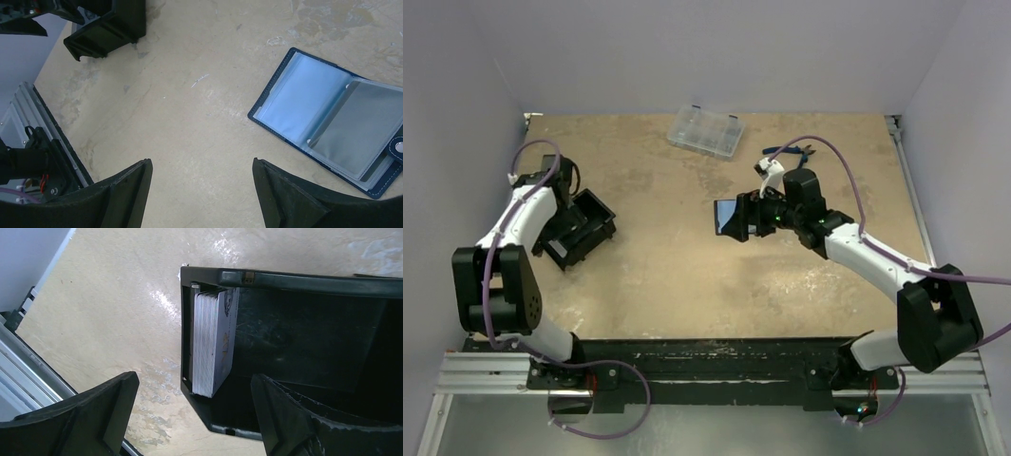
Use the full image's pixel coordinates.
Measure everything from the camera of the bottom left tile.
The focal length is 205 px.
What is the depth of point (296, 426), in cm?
7.9
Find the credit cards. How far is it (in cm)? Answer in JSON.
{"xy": [210, 342], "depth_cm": 15.7}
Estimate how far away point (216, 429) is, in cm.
15.3
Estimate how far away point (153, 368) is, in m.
0.245
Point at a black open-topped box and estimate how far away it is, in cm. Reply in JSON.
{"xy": [309, 282], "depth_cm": 10.8}
